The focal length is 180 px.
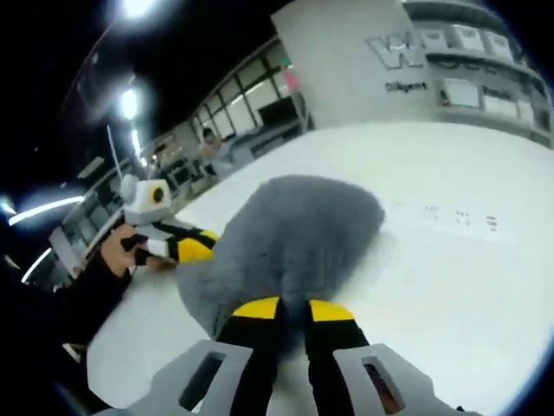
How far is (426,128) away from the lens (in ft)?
1.424

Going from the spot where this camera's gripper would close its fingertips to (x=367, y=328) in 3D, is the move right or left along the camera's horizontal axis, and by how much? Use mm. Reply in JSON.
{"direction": "right", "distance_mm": 49}

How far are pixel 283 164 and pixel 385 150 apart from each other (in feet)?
0.993

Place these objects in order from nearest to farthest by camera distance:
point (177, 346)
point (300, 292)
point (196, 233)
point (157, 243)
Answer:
point (300, 292)
point (177, 346)
point (157, 243)
point (196, 233)

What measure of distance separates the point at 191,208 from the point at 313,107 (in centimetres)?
264.9

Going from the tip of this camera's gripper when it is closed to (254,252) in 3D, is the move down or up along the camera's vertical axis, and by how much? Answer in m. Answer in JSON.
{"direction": "up", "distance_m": 0.025}

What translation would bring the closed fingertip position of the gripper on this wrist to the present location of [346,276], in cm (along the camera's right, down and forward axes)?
(4.2, 0.0, 2.8)

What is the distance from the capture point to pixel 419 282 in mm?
120

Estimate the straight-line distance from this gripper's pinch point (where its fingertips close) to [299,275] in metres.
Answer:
0.015

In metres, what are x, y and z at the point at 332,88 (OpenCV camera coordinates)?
(0.636, -1.823, 2.124)

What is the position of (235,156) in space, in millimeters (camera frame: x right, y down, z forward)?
(-662, -741, 2151)

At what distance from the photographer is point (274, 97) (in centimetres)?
324.1

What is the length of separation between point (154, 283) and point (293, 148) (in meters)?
0.646

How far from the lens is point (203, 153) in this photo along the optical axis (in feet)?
9.098

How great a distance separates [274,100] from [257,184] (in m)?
3.663

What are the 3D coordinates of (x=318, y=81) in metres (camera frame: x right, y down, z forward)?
(0.450, -1.983, 2.167)

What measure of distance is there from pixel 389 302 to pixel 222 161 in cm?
256.5

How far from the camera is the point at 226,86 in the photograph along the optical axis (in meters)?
3.678

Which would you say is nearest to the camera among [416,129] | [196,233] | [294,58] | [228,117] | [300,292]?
[300,292]

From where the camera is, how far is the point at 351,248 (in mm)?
158

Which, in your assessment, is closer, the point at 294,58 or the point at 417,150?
the point at 417,150

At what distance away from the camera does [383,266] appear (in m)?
0.151

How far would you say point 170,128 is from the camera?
451.1 cm

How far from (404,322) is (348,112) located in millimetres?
2770

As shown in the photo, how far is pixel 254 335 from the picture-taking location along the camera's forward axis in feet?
0.227

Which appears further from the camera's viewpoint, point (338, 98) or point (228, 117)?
point (228, 117)

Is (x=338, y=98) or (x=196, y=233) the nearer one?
(x=196, y=233)
